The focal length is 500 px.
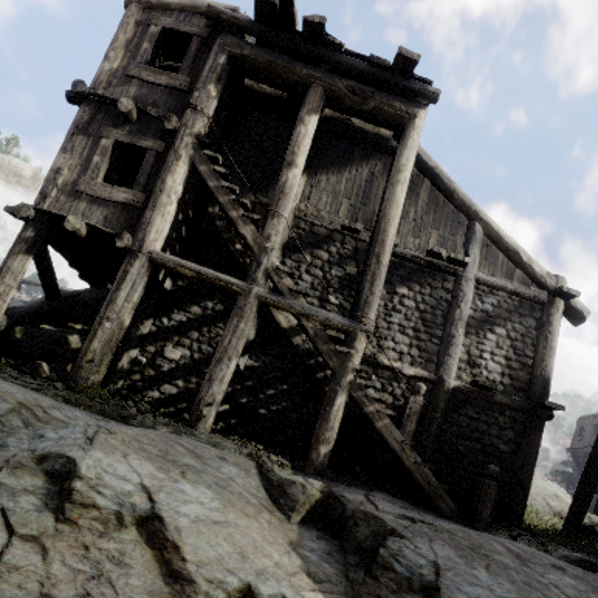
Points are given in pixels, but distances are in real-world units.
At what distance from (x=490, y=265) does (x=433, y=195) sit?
2.36 m

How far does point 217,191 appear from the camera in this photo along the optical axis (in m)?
10.7

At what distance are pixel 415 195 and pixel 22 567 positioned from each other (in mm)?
12003

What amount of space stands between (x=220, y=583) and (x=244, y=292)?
5.98 metres

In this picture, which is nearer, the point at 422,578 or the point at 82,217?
the point at 422,578

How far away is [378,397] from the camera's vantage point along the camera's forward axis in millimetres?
9600

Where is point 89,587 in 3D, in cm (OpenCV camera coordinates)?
(-203, 278, 438)

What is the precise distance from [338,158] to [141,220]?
5.70m

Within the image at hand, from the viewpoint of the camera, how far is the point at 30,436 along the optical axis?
572 cm

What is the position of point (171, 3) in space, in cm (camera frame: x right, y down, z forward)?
(-280, -632, 1185)

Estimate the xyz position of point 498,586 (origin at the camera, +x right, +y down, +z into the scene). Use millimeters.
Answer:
(2686, 3867, 6229)

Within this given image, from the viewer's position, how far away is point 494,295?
1299cm

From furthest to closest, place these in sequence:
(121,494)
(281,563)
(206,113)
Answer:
1. (206,113)
2. (281,563)
3. (121,494)

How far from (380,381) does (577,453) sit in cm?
3722

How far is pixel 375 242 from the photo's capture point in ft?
35.0

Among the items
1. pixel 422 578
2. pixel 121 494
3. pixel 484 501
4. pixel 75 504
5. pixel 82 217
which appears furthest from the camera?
pixel 82 217

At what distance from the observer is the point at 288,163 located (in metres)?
10.9

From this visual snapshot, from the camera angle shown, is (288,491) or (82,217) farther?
(82,217)

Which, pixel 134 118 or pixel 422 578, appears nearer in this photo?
pixel 422 578

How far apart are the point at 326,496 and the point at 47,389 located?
474 cm

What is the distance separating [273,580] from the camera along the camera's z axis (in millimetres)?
5363

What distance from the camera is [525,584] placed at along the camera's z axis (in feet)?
20.9

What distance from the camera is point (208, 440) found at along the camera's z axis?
8.49 m
